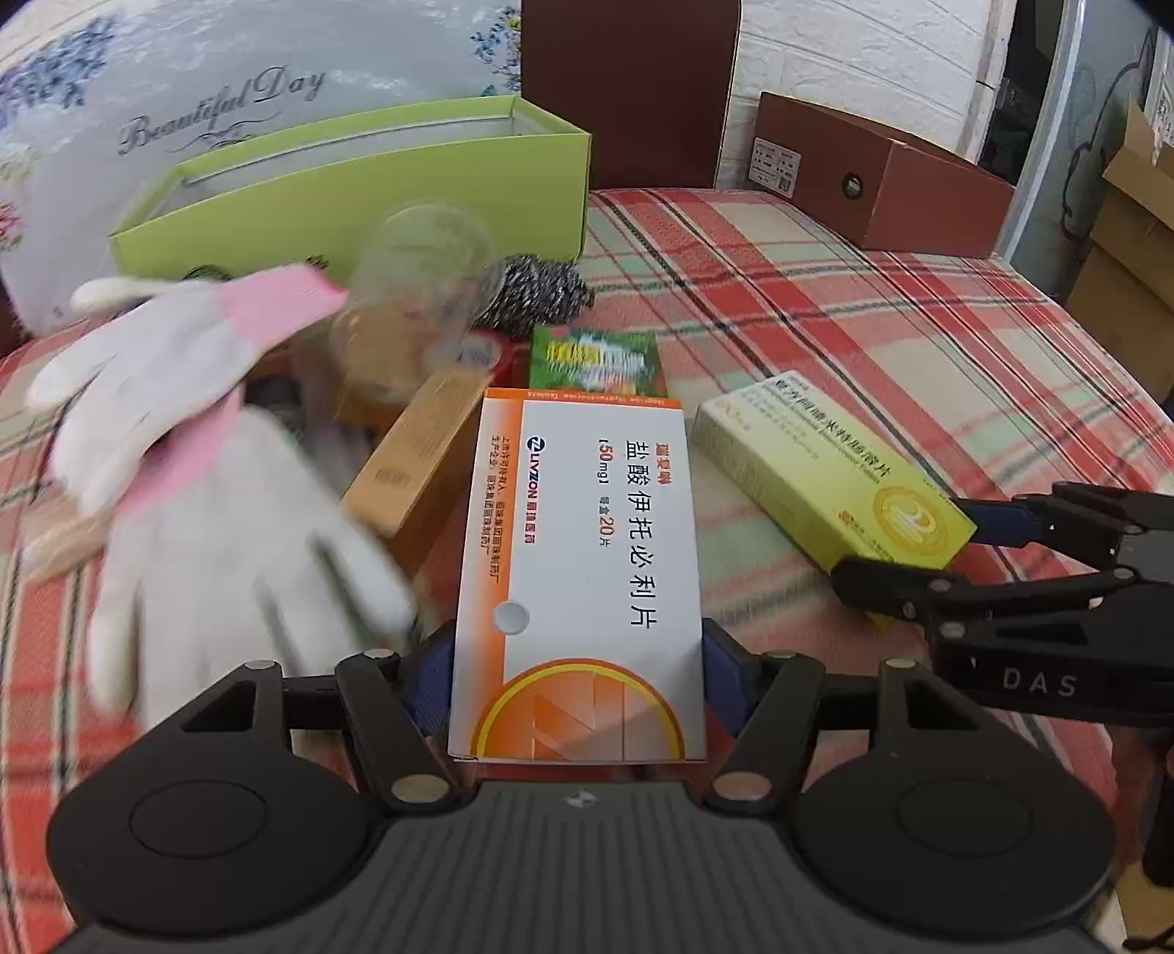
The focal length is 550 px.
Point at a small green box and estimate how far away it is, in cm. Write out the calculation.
Pixel: (599, 360)
Opposite edges: (529, 357), (661, 365)
Size in pixels = sqrt((661 - 529)^2 + (365 - 357)^2) = 132 px
Real size ≈ 6.0 cm
Distance from the camera = focal length * real size / size in pixels = 550 * 6.0 / 132 = 25.0 cm
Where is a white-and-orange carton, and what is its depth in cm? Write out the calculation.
Pixel: (588, 558)
Opposite edges: (459, 582), (698, 579)
Size in pixels = sqrt((698 - 459)^2 + (582 - 579)^2) = 239 px
Real size ≈ 6.3 cm
Distance from the camera = focal length * real size / size in pixels = 550 * 6.3 / 239 = 14.5 cm
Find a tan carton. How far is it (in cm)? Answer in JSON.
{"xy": [419, 456], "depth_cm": 17.9}
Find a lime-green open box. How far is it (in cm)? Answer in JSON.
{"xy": [367, 191], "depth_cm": 24.1}
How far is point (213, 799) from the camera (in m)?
0.05
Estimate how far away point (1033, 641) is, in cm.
9.0
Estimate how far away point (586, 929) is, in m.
0.04
